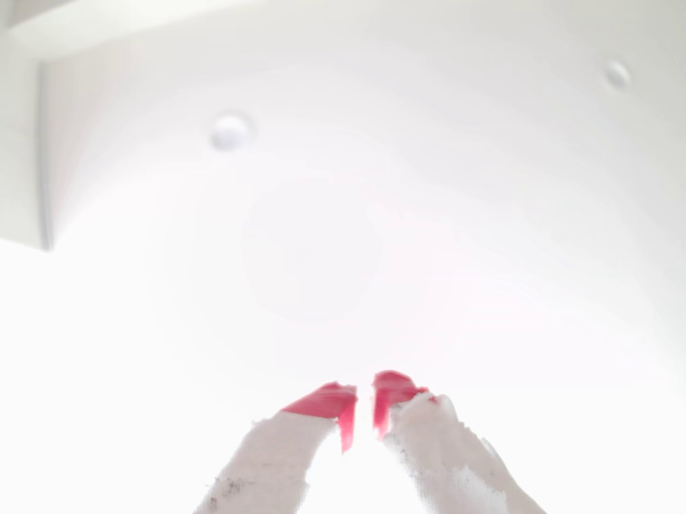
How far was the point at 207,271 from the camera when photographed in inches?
13.82

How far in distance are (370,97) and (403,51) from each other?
38mm

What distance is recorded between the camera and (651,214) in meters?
0.33

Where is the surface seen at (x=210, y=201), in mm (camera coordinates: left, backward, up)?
(80, -353, 35)

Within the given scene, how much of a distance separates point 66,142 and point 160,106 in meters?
0.07

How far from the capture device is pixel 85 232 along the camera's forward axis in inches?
14.09

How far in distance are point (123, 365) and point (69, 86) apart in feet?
0.66

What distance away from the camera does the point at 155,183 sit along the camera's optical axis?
0.36 m

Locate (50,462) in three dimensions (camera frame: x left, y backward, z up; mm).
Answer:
(211, -356, -150)

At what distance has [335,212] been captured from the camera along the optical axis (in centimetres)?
34.6

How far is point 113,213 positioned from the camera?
357mm

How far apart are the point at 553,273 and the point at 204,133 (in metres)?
0.23

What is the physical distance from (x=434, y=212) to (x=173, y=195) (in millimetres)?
160

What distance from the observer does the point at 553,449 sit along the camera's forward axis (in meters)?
0.33

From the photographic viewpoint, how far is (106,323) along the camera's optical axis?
1.164 ft

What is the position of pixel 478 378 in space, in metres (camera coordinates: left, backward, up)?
(-0.081, -0.337, -0.072)

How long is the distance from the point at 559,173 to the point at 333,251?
148mm

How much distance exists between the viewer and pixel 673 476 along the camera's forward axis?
1.059 feet
